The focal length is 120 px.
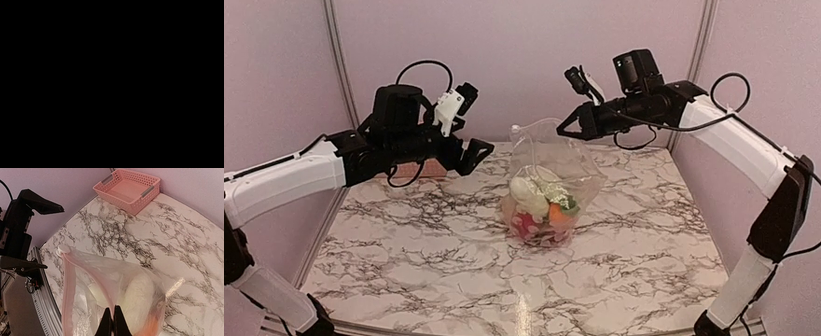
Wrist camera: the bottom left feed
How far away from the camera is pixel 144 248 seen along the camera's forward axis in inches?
16.43

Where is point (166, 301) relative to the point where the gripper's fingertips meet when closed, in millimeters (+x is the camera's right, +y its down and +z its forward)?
(171, 100, 221)

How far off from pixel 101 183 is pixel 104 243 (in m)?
0.35

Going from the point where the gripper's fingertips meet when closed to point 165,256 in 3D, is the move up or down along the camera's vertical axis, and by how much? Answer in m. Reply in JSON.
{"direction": "up", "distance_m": 0.032}

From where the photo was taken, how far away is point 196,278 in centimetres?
30.3

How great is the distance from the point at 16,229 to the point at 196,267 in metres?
0.48

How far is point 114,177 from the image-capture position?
611mm

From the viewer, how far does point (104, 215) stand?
1.868 ft

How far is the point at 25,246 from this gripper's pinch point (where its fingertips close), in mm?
195

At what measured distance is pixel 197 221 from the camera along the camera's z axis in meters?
0.38

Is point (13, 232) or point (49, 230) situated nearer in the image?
point (13, 232)

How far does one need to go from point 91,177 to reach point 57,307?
2.414 ft

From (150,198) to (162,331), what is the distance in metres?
0.52

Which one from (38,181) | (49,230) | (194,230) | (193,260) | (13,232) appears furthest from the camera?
(49,230)

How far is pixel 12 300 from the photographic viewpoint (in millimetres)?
593

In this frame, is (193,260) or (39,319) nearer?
(193,260)

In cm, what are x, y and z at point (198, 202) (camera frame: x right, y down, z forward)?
(36.1, -19.4, 36.4)

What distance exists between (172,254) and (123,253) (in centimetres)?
17.5

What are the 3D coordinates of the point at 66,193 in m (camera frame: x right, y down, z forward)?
(-0.249, -0.340, 0.627)

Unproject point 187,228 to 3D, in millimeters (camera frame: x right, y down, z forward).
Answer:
(293, -84, 381)

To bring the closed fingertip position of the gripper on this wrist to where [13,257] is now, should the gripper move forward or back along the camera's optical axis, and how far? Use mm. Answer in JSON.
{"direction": "forward", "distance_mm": 77}

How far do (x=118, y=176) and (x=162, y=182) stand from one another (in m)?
0.28

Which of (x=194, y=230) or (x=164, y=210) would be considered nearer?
(x=194, y=230)

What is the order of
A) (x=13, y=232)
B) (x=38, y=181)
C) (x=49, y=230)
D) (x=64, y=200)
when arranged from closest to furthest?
(x=13, y=232) < (x=38, y=181) < (x=64, y=200) < (x=49, y=230)

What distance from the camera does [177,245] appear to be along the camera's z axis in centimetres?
37.3

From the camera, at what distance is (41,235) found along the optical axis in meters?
0.70

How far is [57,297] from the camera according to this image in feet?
1.53
